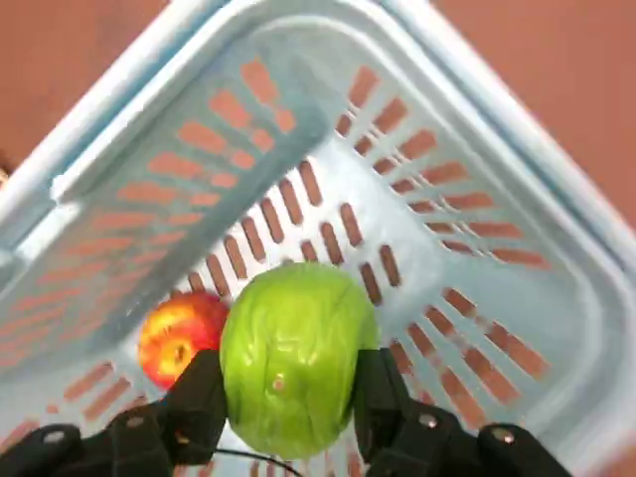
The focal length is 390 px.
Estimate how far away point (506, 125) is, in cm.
13.5
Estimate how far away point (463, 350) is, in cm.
23.2
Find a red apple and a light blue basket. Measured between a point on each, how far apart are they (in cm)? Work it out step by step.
Red apple: at (176, 335), depth ≈ 26.8 cm
Light blue basket: at (452, 203), depth ≈ 21.1 cm
Gap across the image ≈ 19.4 cm
Depth gap = 26.8 - 21.1 = 5.7 cm
Distance = √(gap across the image² + depth gap²) = √(19.4² + 5.7²) = 20.2 cm
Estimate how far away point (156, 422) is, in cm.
9.6
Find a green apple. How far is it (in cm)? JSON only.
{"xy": [288, 355], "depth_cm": 11.7}
